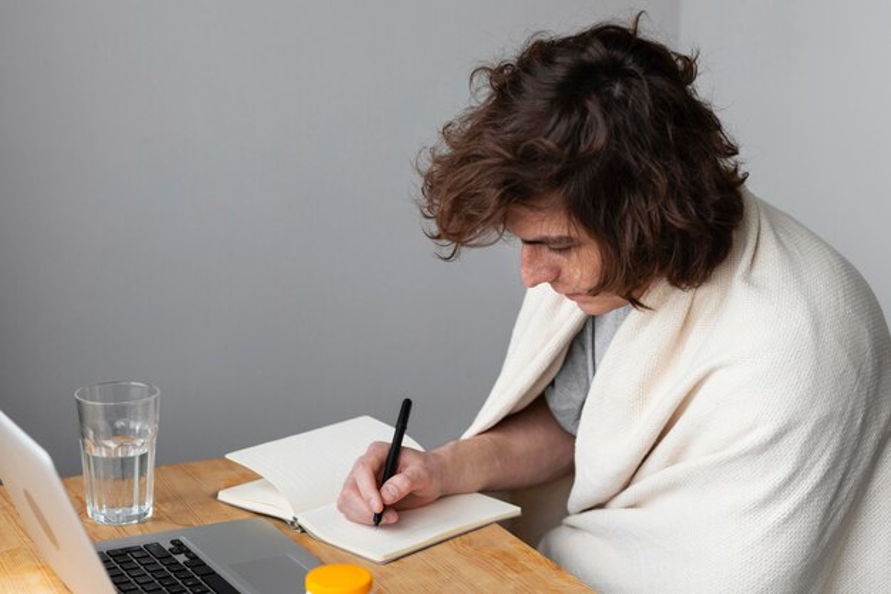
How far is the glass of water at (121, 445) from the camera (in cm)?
139.4
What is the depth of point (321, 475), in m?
1.47
